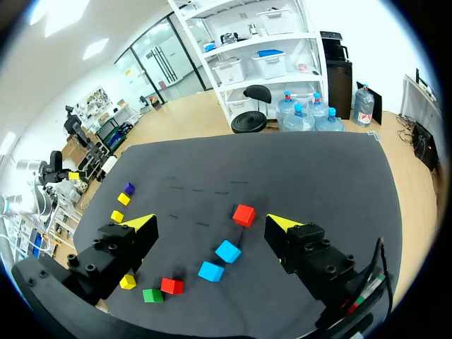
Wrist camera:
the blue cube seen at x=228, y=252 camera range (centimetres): 21.6
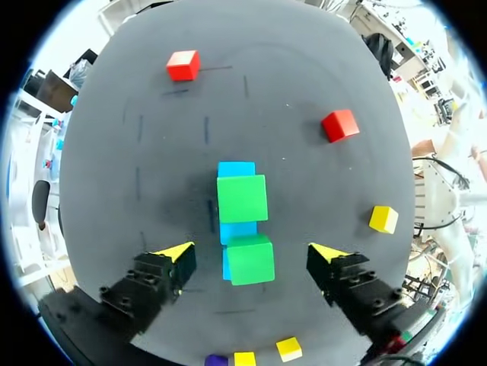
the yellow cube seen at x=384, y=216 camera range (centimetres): 15.1
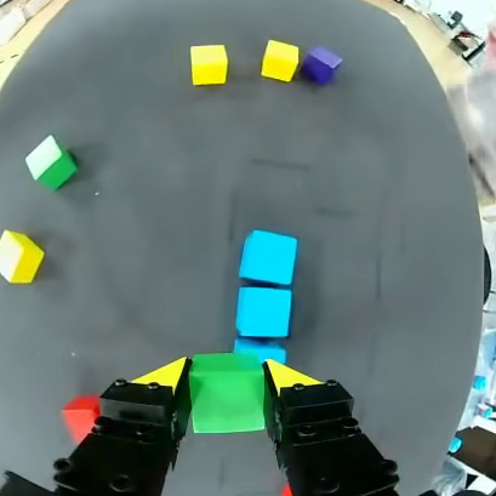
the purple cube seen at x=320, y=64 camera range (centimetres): 18.2
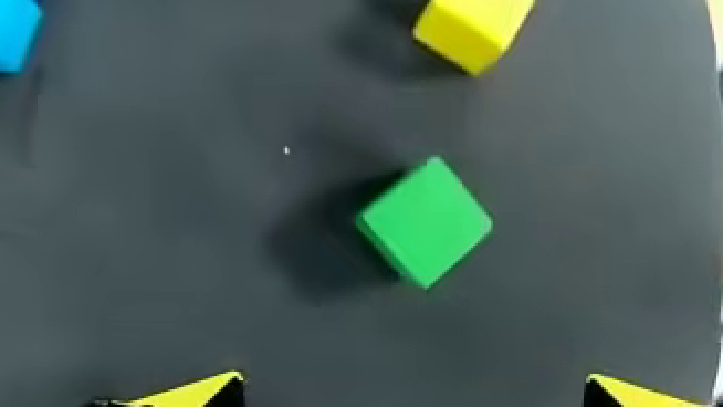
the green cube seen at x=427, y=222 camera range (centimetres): 13.9
